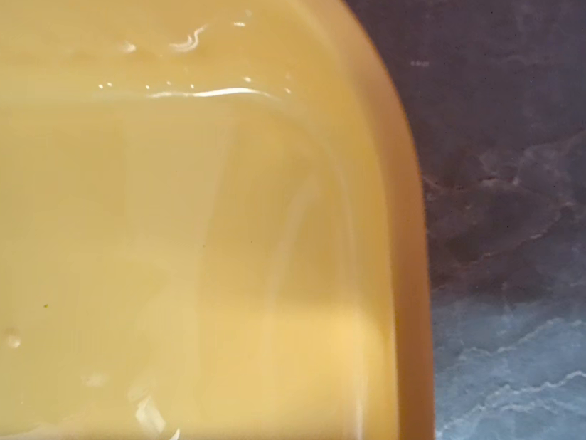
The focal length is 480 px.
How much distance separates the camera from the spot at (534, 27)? 4.9 in.
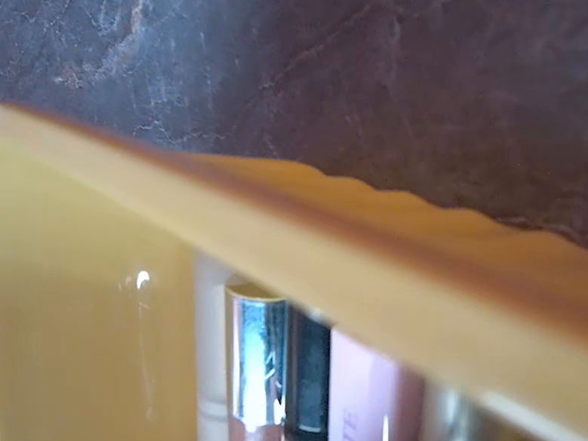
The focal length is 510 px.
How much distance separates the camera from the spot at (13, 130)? 3.4 in.
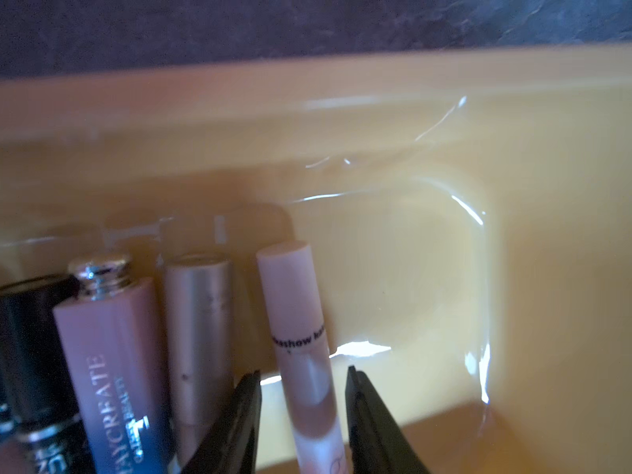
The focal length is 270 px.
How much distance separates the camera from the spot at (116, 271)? 2.9 in.
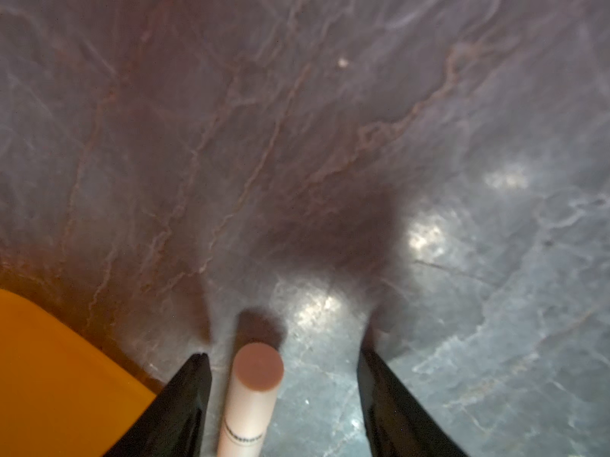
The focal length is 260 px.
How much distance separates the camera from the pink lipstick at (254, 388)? 3.3 in.
